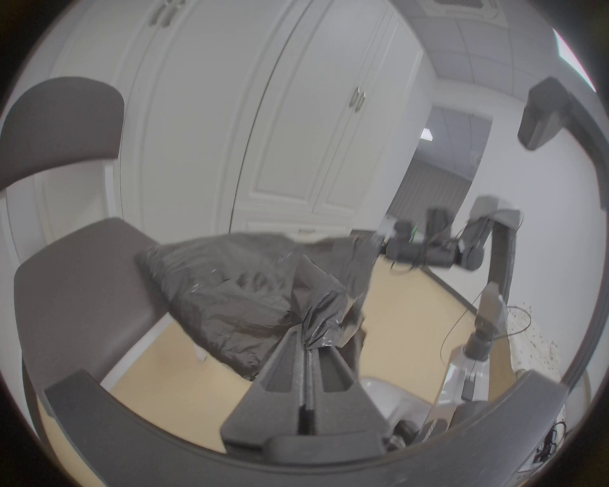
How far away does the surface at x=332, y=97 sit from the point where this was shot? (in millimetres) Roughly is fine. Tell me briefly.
Looks like 523 mm.
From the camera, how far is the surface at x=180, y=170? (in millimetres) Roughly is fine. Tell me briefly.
That's 414 mm.
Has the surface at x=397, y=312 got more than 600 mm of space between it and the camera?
yes
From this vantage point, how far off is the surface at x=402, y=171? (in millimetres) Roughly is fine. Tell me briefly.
2084 mm.
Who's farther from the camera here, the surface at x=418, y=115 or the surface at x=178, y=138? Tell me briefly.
The surface at x=418, y=115, it's more distant.
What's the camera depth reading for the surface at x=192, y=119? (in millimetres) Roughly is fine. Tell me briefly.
That's 349 mm.
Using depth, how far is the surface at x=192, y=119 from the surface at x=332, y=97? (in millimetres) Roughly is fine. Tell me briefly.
About 528 mm apart.
